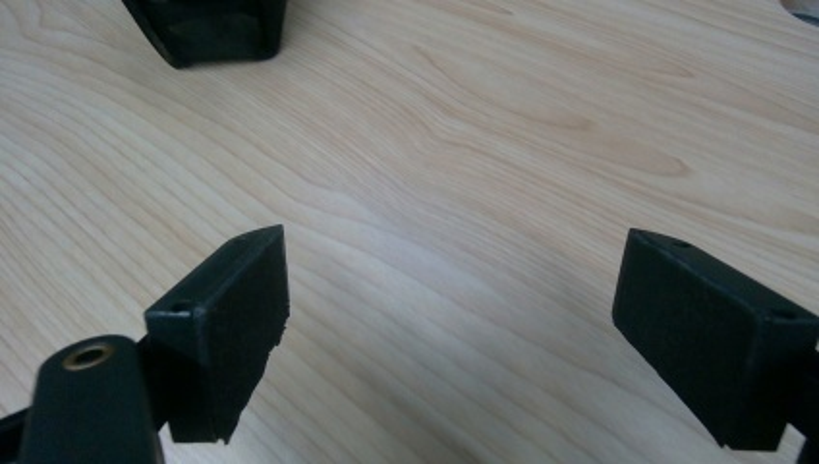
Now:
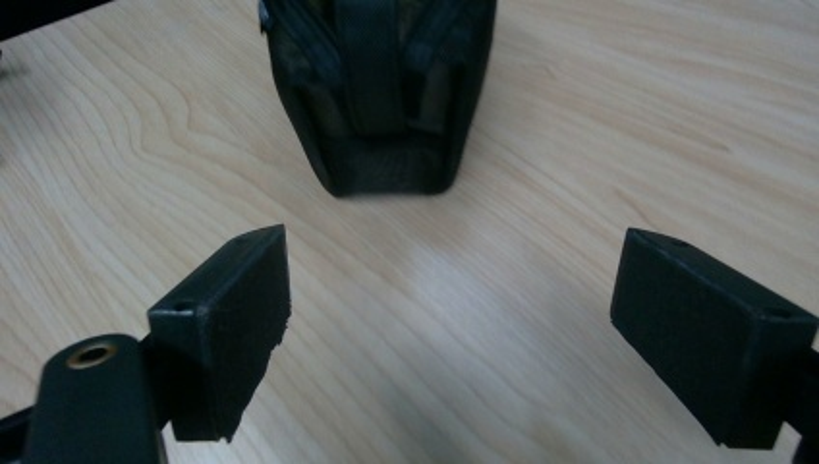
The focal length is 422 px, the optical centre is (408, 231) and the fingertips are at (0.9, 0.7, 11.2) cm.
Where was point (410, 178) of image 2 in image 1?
[237, 46]
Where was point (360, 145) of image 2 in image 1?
[180, 10]
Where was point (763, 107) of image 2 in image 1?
out of view
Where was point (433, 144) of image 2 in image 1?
[248, 7]
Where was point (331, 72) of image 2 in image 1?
out of view
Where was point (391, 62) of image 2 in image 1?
out of view
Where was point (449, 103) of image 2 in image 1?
out of view
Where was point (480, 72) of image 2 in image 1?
out of view
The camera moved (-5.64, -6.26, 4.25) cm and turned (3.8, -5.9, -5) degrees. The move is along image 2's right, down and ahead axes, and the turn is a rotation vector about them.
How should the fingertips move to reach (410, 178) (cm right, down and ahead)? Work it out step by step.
Match in image 1: (237, 46)
Lens distortion: small
Corrected for the turn = (237, 46) rotated by (-3.8, 5.9, 5) degrees = (304, 72)
Parallax in x = 304 - 410 = -106 px
Pixels from centre = 304 - 408 = -104 px
Depth = (focal length * move right - pixels from centre * move ahead) / parallax = (422 * (-5.64) - (-104) * 4.25) / (-106) = (-2380.08 - (-442)) / (-106) = -1938.08 / (-106) = 18.3 cm
Right of the camera = (x - centre x) * depth / focal length = (410 - 408) * 18.3 / 422 = 0.1 cm
Down from the camera = (y - centre y) * depth / focal length = (178 - 231) * 18.3 / 422 = -2.3 cm
Offset = (right, down, depth) - fingertips = (0.1, -2.3, 18.3) - (0.9, 0.7, 11.2) = (-0.8, -3.0, 7.1) cm
Between the fingers? no
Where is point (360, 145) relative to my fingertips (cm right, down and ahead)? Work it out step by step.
Match in image 1: (180, 10)
Lens distortion: small
Corrected for the turn = (180, 10) rotated by (-3.8, 5.9, 5) degrees = (256, 38)
Parallax in y = 38 - 145 = -107 px
Pixels from centre = 38 - 231 = -193 px
Depth = (focal length * move down - pixels from centre * move ahead) / parallax = (422 * (-6.26) - (-193) * 4.25) / (-107) = (-2641.72 - (-820.25)) / (-107) = -1821.47 / (-107) = 17.0 cm
Right of the camera = (x - centre x) * depth / focal length = (360 - 408) * 17.0 / 422 = -1.9 cm
Down from the camera = (y - centre y) * depth / focal length = (145 - 231) * 17.0 / 422 = -3.5 cm
Offset = (right, down, depth) - fingertips = (-1.9, -3.5, 17.0) - (0.9, 0.7, 11.2) = (-2.8, -4.2, 5.8) cm
Between the fingers? no
